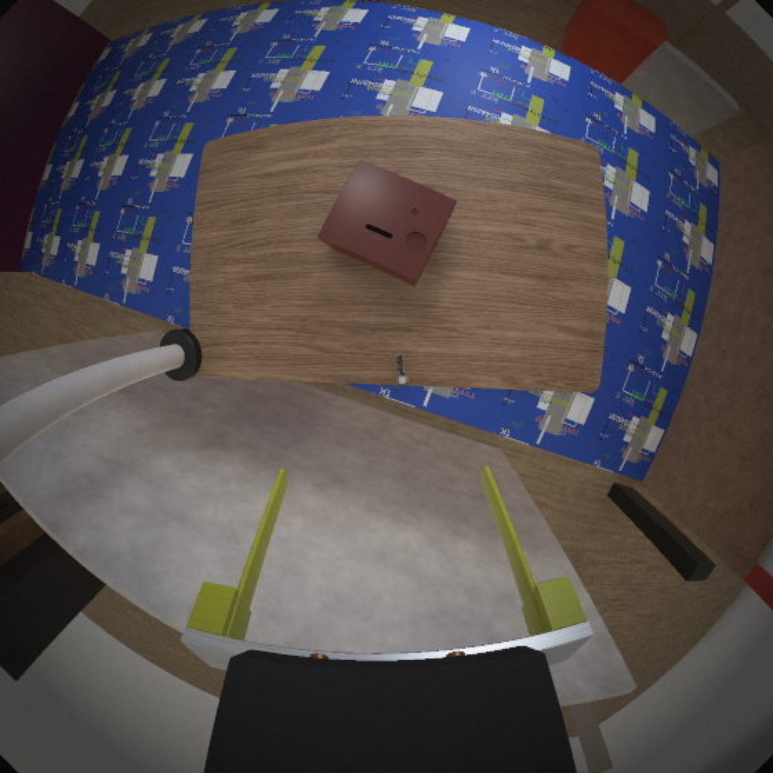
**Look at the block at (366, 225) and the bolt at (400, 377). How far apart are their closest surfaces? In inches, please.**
4 inches

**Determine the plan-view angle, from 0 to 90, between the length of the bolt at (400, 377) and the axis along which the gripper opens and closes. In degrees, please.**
80°

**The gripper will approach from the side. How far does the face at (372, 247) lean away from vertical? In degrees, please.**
90°

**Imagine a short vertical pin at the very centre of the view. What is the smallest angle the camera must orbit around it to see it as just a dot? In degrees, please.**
13°

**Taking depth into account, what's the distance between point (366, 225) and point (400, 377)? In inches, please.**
8 inches

